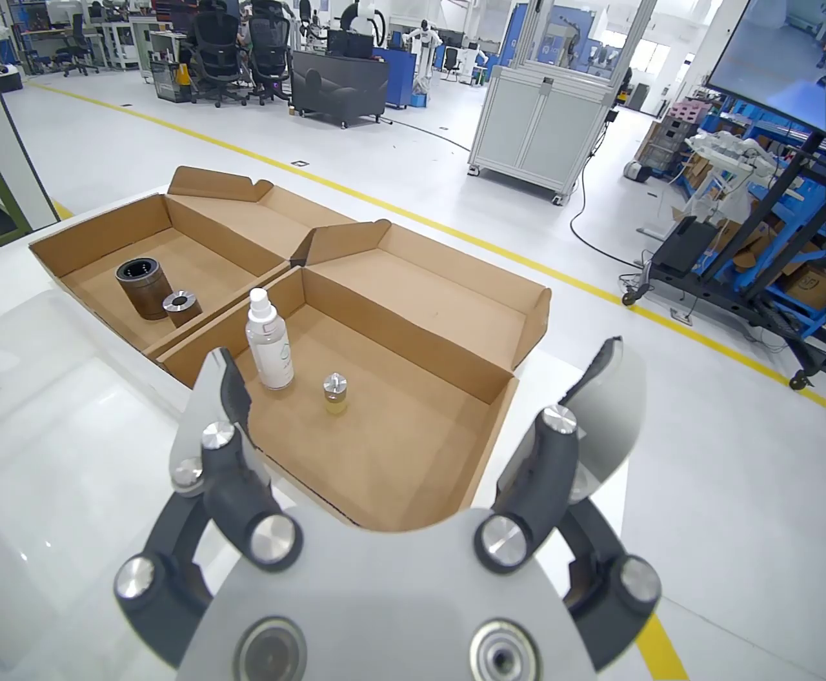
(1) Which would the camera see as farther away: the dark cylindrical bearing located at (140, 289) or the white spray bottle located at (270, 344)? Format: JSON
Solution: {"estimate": "dark cylindrical bearing"}
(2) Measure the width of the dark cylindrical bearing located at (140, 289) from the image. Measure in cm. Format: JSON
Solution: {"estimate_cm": 5.3}
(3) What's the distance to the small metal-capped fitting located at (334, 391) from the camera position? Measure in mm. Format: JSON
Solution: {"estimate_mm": 337}
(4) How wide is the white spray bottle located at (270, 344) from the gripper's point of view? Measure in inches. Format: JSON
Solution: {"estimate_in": 1.6}
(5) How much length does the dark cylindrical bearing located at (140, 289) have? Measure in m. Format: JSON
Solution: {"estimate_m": 0.085}
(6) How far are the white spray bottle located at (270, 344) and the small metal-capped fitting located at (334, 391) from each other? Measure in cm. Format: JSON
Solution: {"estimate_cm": 8.3}
